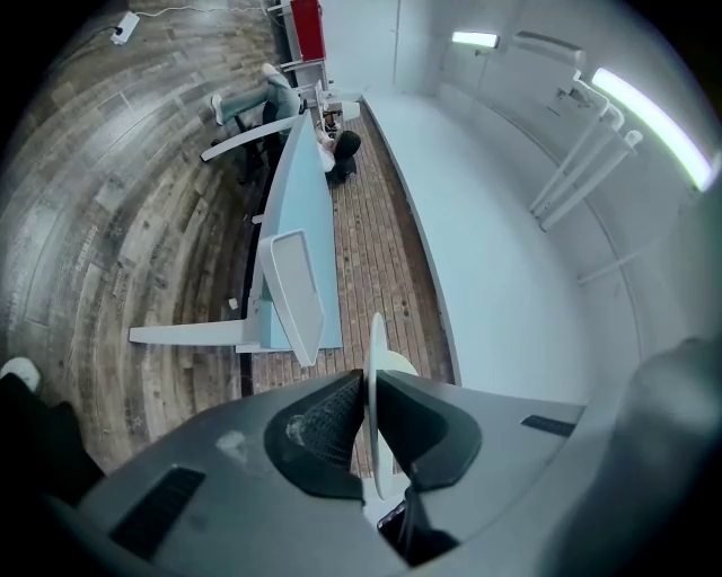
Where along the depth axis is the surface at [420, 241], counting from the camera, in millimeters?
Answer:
1320mm.
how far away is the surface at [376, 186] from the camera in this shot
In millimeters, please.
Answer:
1531mm.
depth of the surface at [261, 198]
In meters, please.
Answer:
1.512m.
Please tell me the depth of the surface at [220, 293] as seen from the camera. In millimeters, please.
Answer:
957mm.
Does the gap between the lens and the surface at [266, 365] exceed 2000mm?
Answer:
No.
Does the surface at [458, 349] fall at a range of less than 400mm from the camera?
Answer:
No.
